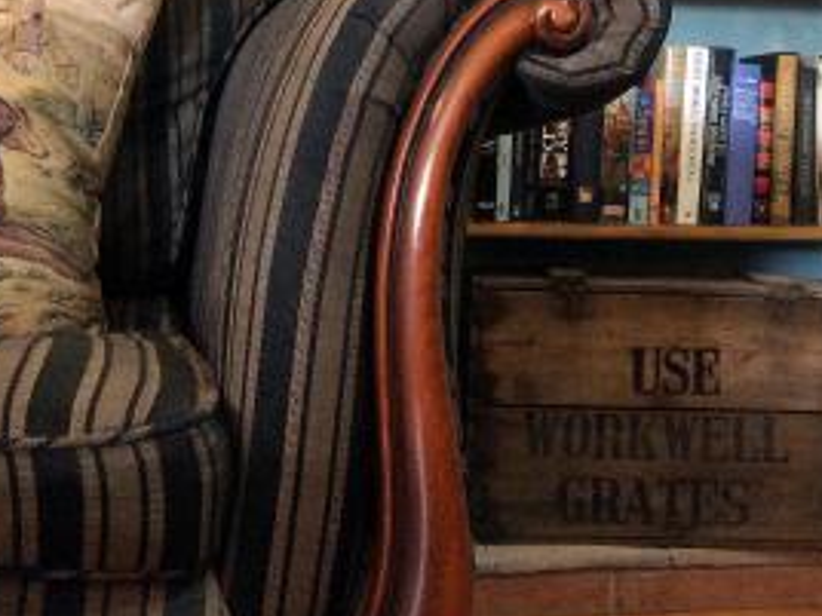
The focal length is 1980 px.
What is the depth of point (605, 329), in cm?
257.0
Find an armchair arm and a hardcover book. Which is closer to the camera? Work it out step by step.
Armchair arm: pixel (375, 262), depth ~ 172.7 cm
Hardcover book: pixel (743, 142), depth ~ 272.4 cm
Comparison: 172.7 < 272.4
Answer: armchair arm
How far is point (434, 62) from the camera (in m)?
1.744
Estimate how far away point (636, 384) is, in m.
2.572
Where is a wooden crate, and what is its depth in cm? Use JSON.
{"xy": [673, 412], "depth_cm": 257.8}
